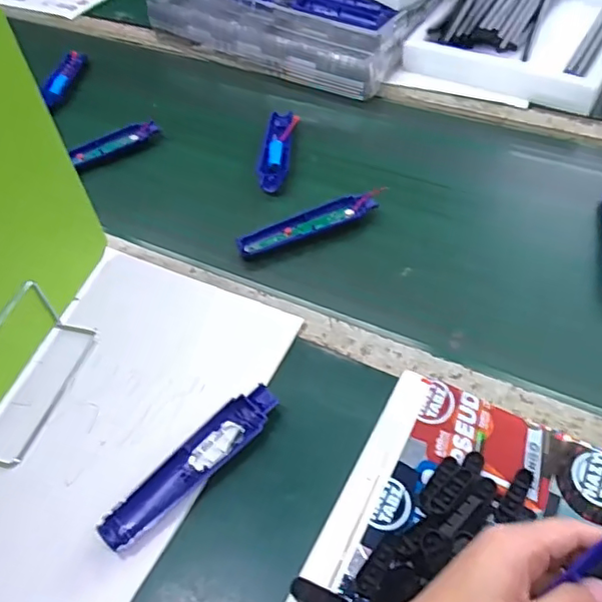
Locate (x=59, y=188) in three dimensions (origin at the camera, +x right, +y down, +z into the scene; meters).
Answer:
(-0.231, -0.108, 0.549)

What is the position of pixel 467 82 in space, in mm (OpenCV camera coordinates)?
(247, -324, 824)

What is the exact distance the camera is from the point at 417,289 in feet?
2.026

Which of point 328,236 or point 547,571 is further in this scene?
point 328,236

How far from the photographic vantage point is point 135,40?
40.01 inches

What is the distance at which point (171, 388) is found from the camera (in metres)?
0.551

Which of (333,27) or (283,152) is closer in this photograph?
(283,152)

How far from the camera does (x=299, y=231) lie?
66.3 centimetres

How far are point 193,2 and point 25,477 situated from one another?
80.1 cm

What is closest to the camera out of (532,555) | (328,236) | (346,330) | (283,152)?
(532,555)

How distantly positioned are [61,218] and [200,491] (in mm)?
293

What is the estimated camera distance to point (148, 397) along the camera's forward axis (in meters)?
0.545

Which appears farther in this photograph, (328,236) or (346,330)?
(328,236)

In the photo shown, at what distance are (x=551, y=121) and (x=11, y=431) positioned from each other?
29.61 inches

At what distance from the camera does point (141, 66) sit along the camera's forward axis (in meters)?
0.950

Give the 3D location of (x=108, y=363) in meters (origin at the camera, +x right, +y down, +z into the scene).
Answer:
(-0.189, 0.061, 0.574)

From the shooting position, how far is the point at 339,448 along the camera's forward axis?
500mm

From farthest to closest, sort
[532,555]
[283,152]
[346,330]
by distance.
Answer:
[283,152], [346,330], [532,555]

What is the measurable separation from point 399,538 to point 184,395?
23.3cm

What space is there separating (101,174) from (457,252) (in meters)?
0.487

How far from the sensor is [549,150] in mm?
735

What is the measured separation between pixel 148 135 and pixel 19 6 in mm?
574

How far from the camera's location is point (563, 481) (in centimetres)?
45.7
